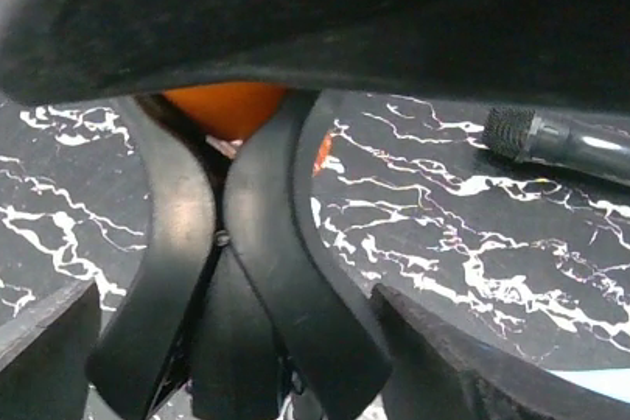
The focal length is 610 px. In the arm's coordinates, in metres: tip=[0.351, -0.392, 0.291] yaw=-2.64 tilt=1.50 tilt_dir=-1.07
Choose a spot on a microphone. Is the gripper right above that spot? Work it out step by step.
Microphone: pixel (520, 134)
Where the gripper would land: (232, 298)
Gap right in the image ≈ 0.204 m
Gap up in the image ≈ 0.260 m
Image right, in the arm's axes = (cos(yaw), sin(yaw)) = (cos(-2.64), sin(-2.64)) = (-0.877, -0.481)
Image up, in the arm's axes = (-sin(yaw), cos(yaw)) = (0.481, -0.877)
Move = gap right × image right + gap up × image up = 0.204 × (-0.877, -0.481) + 0.260 × (0.481, -0.877) = (-0.054, -0.326) m
New position = tip + move = (0.351, -0.392) + (-0.054, -0.326) = (0.297, -0.718) m
Distance to move = √((-0.054)² + (-0.326)²) = 0.330 m
Lined up (within 0.02 m)? 0.330 ≥ 0.02, so no
